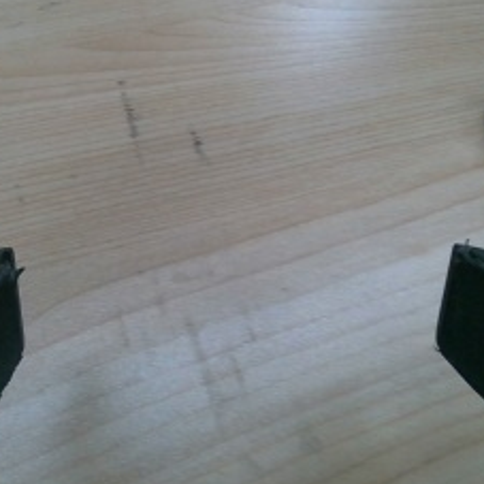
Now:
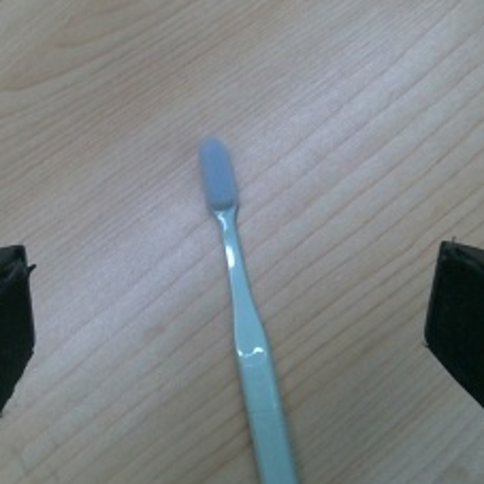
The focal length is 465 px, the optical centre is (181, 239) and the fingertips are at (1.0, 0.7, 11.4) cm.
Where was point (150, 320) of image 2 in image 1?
[409, 236]
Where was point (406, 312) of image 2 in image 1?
out of view
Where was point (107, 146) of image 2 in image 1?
[385, 73]
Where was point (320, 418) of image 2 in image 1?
out of view
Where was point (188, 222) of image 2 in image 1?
[469, 159]
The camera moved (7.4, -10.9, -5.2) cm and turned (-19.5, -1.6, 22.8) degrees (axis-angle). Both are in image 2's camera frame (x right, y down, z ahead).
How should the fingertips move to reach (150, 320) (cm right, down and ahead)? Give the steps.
Same point in image 1: (409, 236)
Lens distortion: small
With the camera's turn undone = (409, 236) rotated by (19.5, 1.6, -22.8) degrees = (394, -31)
Parallax in y = -31 − 320 = -351 px
Pixels from centre = -31 − 239 = -270 px
Depth = (focal length × move down − pixels from centre × move ahead) / parallax = (465 × (-10.9) − (-270) × (-5.2)) / (-351) = (-5068.5 − 1404) / (-351) = -6472.5 / (-351) = 18.4 cm
Right of the camera = (x − centre x) × depth / focal length = (150 − 181) × 18.4 / 465 = -1.2 cm
Down from the camera = (y − centre y) × depth / focal length = (320 − 239) × 18.4 / 465 = 3.2 cm
Offset = (right, down, depth) − fingertips = (-1.2, 3.2, 18.4) − (1.0, 0.7, 11.4) = (-2.2, 2.5, 7.0) cm
Between the fingers? no
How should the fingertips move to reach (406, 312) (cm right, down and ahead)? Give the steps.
Same point in image 1: out of view, so can't triangulate
Estimated depth ≈ 16.9 cm
Right of the camera = (x − centre x) × depth / focal length = (406 − 181) × 16.9 / 465 = 8.2 cm
Down from the camera = (y − centre y) × depth / focal length = (312 − 239) × 16.9 / 465 = 2.7 cm
Offset = (right, down, depth) − fingertips = (8.2, 2.7, 16.9) − (1.0, 0.7, 11.4) = (7.2, 2.0, 5.5) cm
Between the fingers? no
